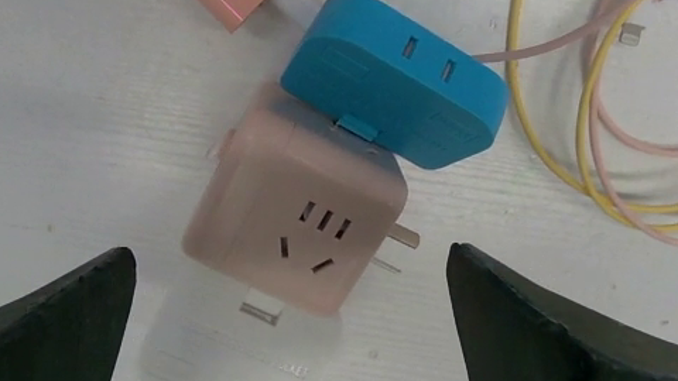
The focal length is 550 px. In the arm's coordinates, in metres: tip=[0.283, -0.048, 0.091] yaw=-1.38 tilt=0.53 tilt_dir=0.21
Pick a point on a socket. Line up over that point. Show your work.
Socket: pixel (302, 202)
Going straight down, the gripper lands at: (295, 220)
Offset right in the image ~ 0.002 m
Offset up in the image ~ 0.007 m
Image right, in the arm's axes = (cos(yaw), sin(yaw)) = (cos(-1.38), sin(-1.38)) = (0.190, -0.982)
Image up, in the arm's axes = (-sin(yaw), cos(yaw)) = (0.982, 0.190)
Move = offset right * image right + offset up * image up = 0.002 * (0.190, -0.982) + 0.007 * (0.982, 0.190) = (0.007, -0.001) m
New position = tip + move = (0.283, -0.048) + (0.007, -0.001) = (0.290, -0.049) m
Distance to move = sqrt(0.007**2 + (-0.001)**2) = 0.007 m
Already lined up (within 0.02 m)? 0.007 < 0.02, so yes
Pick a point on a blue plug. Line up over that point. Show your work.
Blue plug: pixel (372, 68)
Going straight down, the gripper lands at: (295, 220)
Offset right in the image ~ 0.021 m
Offset up in the image ~ 0.047 m
Image right, in the arm's axes = (cos(yaw), sin(yaw)) = (cos(-1.38), sin(-1.38)) = (0.190, -0.982)
Image up, in the arm's axes = (-sin(yaw), cos(yaw)) = (0.982, 0.190)
Move = offset right * image right + offset up * image up = 0.021 * (0.190, -0.982) + 0.047 * (0.982, 0.190) = (0.050, -0.012) m
New position = tip + move = (0.283, -0.048) + (0.050, -0.012) = (0.333, -0.060) m
Distance to move = sqrt(0.050**2 + (-0.012)**2) = 0.051 m
Already lined up (within 0.02 m)? 0.051 >= 0.02, so no
